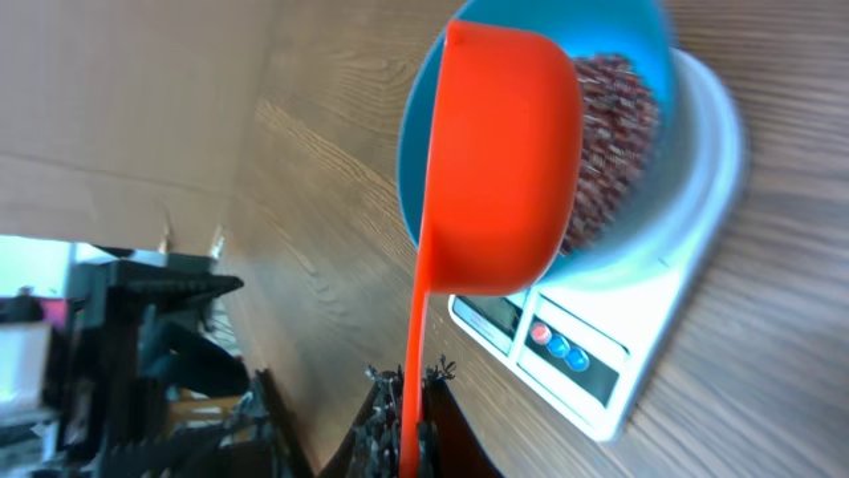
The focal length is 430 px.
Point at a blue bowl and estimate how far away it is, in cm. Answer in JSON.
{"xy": [593, 27], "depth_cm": 23.1}
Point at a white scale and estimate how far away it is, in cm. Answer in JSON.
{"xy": [576, 331], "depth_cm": 25.8}
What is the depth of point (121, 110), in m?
0.779
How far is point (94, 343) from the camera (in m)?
0.263
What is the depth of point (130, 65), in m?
0.754
